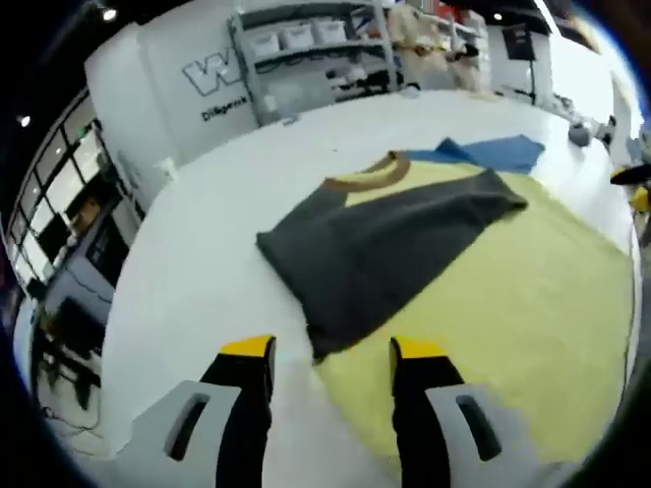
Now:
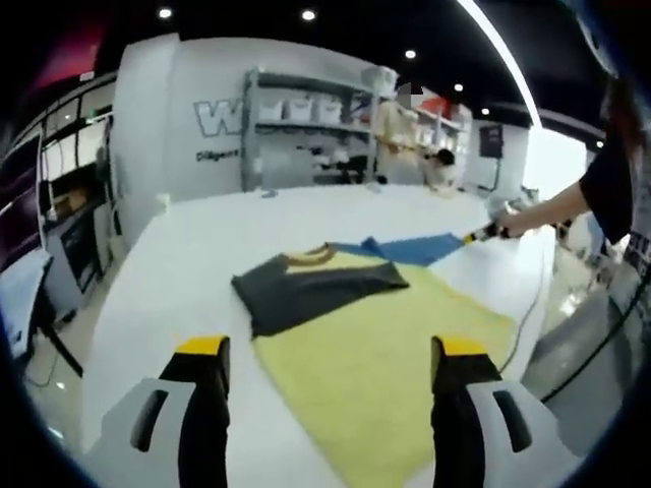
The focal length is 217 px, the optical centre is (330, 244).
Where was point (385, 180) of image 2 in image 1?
[417, 86]
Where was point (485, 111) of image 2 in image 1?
[498, 16]
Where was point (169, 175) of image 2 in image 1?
[179, 145]
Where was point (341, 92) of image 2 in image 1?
[337, 11]
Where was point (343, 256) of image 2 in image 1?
[422, 167]
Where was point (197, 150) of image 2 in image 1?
[201, 111]
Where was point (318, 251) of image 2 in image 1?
[384, 165]
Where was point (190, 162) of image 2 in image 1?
[197, 123]
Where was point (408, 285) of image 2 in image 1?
[526, 203]
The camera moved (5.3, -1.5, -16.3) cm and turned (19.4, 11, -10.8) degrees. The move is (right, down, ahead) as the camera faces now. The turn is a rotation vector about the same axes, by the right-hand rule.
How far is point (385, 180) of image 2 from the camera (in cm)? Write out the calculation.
Match in image 1: (417, 86)
Lens distortion: too large to triangulate
Estimated depth ≈ 160.4 cm
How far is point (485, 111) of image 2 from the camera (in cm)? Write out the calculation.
Match in image 1: (498, 16)
Lens distortion: too large to triangulate
Estimated depth ≈ 369.5 cm
